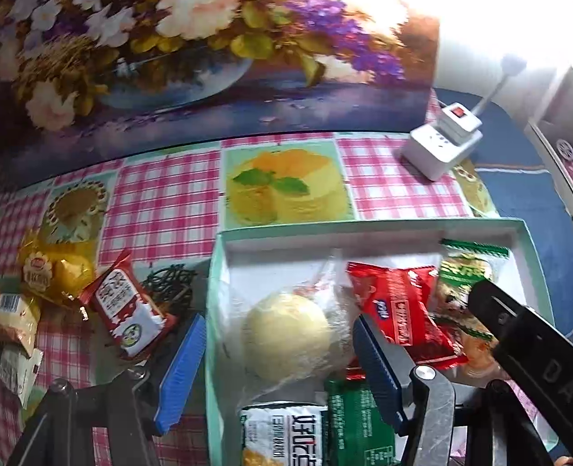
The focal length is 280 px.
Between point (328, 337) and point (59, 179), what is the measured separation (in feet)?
1.23

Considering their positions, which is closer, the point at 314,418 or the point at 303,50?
the point at 314,418

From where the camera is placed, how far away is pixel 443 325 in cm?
17.5

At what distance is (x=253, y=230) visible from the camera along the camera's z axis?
0.20 m

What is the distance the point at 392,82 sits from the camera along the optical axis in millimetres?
246

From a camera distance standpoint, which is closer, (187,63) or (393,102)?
(187,63)

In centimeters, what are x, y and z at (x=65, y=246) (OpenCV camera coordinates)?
(-19.9, 1.0, 19.2)

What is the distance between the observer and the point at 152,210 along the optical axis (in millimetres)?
244

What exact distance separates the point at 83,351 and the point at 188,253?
0.14 m

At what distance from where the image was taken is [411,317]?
0.488 feet

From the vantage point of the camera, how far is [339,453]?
127 millimetres

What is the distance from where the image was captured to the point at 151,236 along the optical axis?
0.23 m

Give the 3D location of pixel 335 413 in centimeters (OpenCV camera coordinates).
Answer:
(3.1, 10.8, 14.0)

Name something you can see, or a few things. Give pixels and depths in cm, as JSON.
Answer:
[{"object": "red-and-white packet", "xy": [120, 307], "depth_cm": 17.5}, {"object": "green-and-white packet", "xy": [283, 448], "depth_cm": 12.9}, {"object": "green cookie packet", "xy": [464, 271], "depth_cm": 18.1}, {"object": "round bun", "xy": [288, 339], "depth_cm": 15.1}, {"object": "red packet", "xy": [396, 307], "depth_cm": 15.3}, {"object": "flower painting", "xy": [188, 27], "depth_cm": 19.1}]

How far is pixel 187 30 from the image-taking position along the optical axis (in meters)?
0.19

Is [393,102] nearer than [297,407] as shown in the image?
No

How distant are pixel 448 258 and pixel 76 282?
11.95 inches

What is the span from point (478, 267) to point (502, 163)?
0.21m
